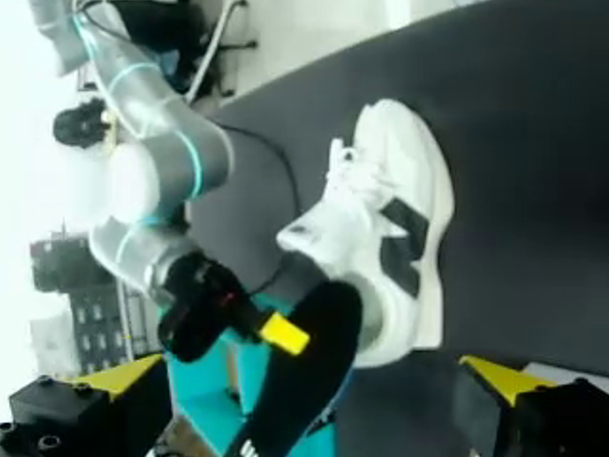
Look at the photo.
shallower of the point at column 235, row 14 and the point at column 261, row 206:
the point at column 261, row 206
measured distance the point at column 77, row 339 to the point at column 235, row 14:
257 cm
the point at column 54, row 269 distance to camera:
239 cm
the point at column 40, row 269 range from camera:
234 cm
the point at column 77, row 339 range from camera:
253 cm
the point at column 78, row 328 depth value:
253 cm
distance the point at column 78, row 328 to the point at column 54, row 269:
47 cm
